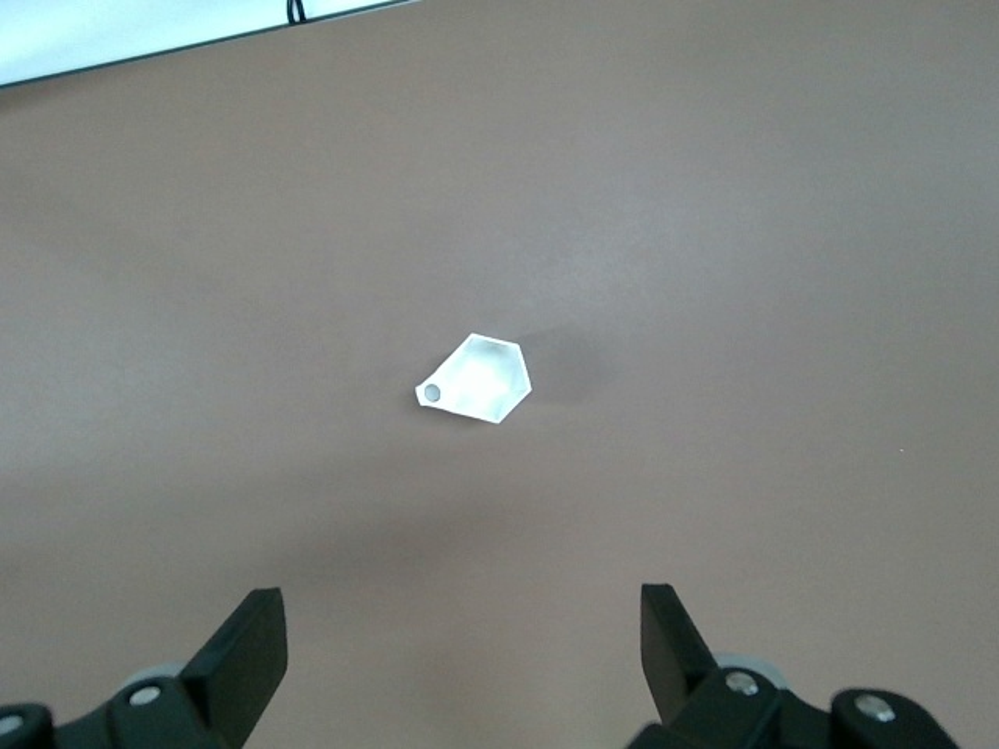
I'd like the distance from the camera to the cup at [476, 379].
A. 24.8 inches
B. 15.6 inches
A
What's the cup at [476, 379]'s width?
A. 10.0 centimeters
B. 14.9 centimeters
A
